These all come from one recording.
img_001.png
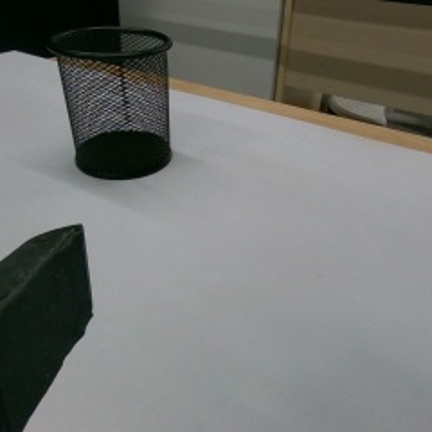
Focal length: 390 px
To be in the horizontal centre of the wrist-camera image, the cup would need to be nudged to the right.
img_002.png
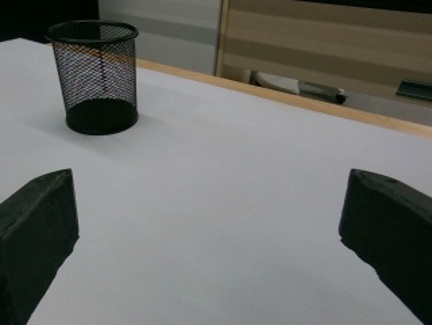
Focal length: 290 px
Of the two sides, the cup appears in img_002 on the left.
